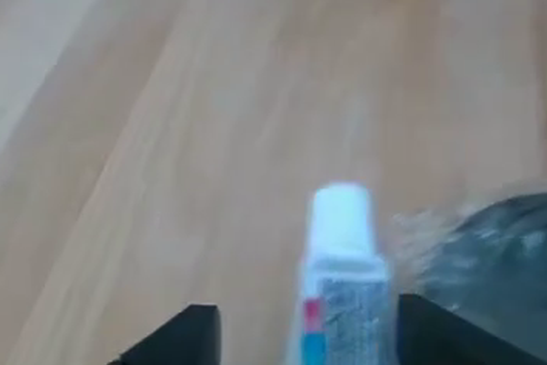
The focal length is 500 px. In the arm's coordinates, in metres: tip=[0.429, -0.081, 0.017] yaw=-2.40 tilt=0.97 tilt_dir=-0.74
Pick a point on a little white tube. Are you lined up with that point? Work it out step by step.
Little white tube: pixel (345, 327)
Where the gripper would land if lowered vertically: (305, 313)
Gap right in the picture: about 0.009 m
Gap up in the picture: about -0.005 m
Picture right, in the arm's axes = (cos(yaw), sin(yaw)) = (cos(-2.40), sin(-2.40)) = (-0.737, -0.675)
Picture up, in the arm's axes = (-sin(yaw), cos(yaw)) = (0.675, -0.737)
Move = gap right * picture right + gap up * picture up = 0.009 * (-0.737, -0.675) + (-0.005) * (0.675, -0.737) = (-0.010, -0.002) m
Goal = tip + move = (0.429, -0.081) + (-0.010, -0.002) = (0.419, -0.083) m
Distance to move = sqrt((-0.010)^2 + (-0.002)^2) = 0.010 m
Lined up (within 0.02 m)? 0.010 < 0.02, so yes
